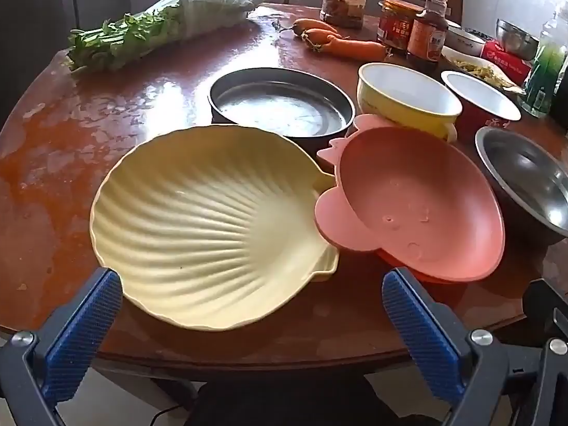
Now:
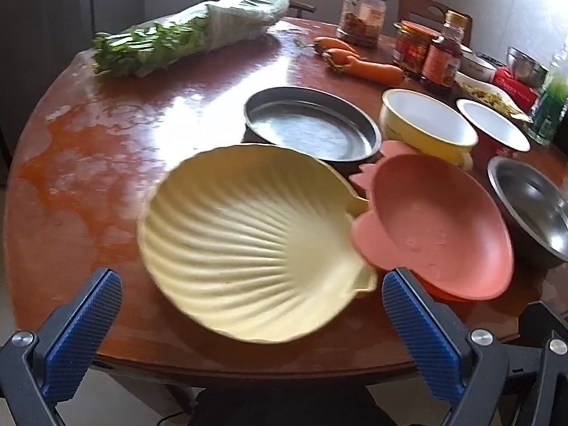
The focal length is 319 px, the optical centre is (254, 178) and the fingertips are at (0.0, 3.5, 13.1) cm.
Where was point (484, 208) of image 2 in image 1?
[471, 182]
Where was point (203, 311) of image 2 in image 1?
[154, 297]
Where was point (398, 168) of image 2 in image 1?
[373, 142]
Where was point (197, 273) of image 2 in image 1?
[149, 259]
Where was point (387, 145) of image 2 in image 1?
[361, 119]
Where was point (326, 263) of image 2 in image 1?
[290, 244]
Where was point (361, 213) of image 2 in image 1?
[327, 189]
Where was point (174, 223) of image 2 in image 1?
[128, 208]
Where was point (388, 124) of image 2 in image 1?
[364, 98]
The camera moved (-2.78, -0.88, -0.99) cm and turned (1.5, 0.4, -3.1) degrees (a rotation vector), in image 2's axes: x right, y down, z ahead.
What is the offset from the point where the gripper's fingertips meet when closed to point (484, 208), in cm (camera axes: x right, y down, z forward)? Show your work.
In image 1: (471, 182)
Lens distortion: too large to triangulate
Estimated depth ≈ 22.7 cm
Right of the camera ≈ 20.3 cm
Down from the camera ≈ 2.7 cm
Offset = (right, down, depth) - fingertips = (20.3, 2.7, 22.7) - (0.0, 3.5, 13.1) = (20.3, -0.8, 9.6) cm
Between the fingers? no
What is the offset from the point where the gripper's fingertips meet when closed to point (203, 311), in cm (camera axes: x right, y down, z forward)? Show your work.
In image 1: (154, 297)
Lens distortion: too large to triangulate
Estimated depth ≈ 15.0 cm
Right of the camera ≈ -2.6 cm
Down from the camera ≈ 6.7 cm
Offset = (right, down, depth) - fingertips = (-2.6, 6.7, 15.0) - (0.0, 3.5, 13.1) = (-2.6, 3.2, 1.9) cm
Between the fingers? no
